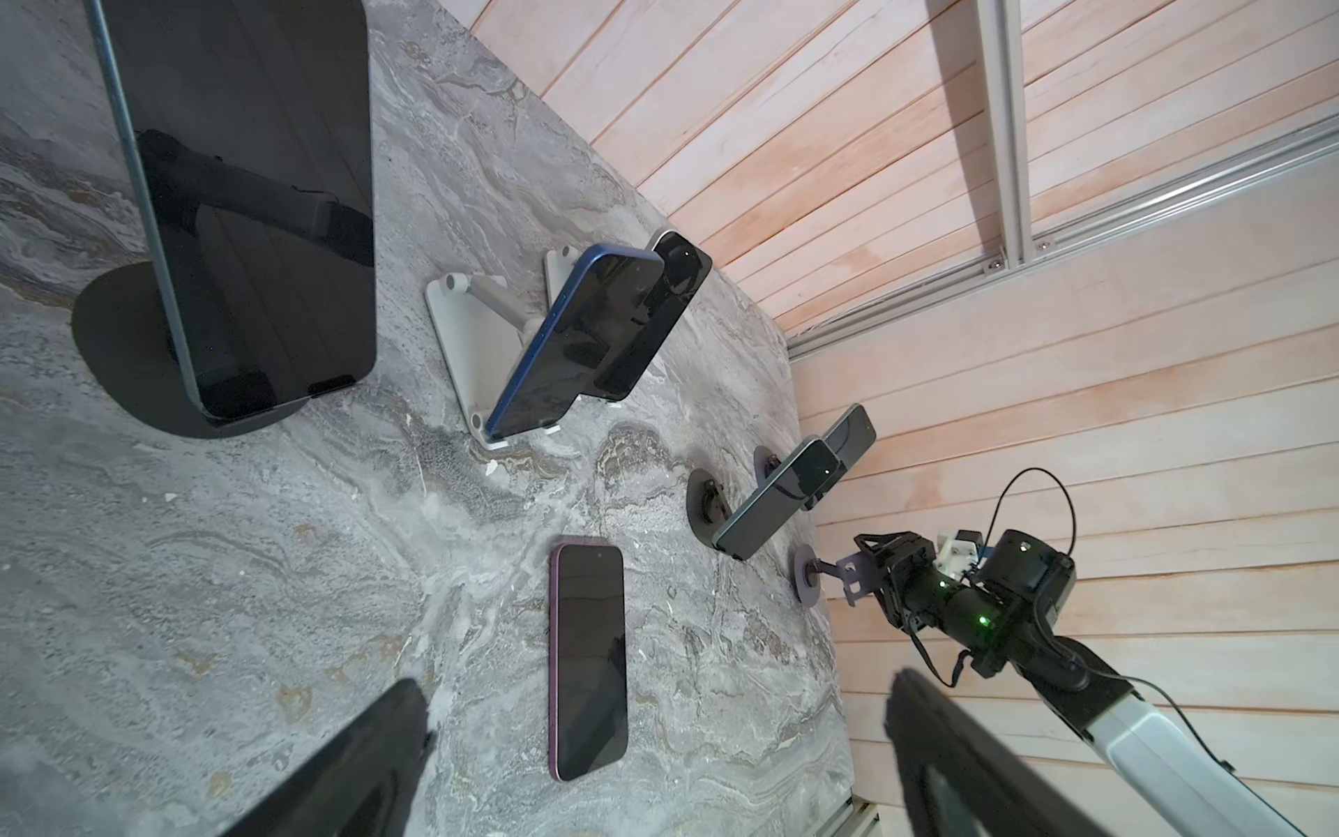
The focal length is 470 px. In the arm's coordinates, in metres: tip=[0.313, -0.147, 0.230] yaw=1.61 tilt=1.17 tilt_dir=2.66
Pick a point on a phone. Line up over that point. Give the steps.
Phone: pixel (588, 635)
Spot straight below the gripper: (292, 694)
Error right in the image ~ 0.176 m
Error up in the image ~ 0.034 m
Image right, in the arm's axes = (cos(yaw), sin(yaw)) = (cos(1.61), sin(1.61)) = (-0.039, 0.999)
Image up, in the arm's axes = (-sin(yaw), cos(yaw)) = (-0.999, -0.039)
Move = error right * image right + error up * image up = 0.176 * (-0.039, 0.999) + 0.034 * (-0.999, -0.039) = (-0.041, 0.174) m
Goal = tip + move = (0.313, -0.147) + (-0.041, 0.174) = (0.272, 0.027) m
Distance to move = sqrt((-0.041)**2 + 0.174**2) = 0.179 m
Lined up before the move (within 0.02 m)? 0.179 >= 0.02, so no
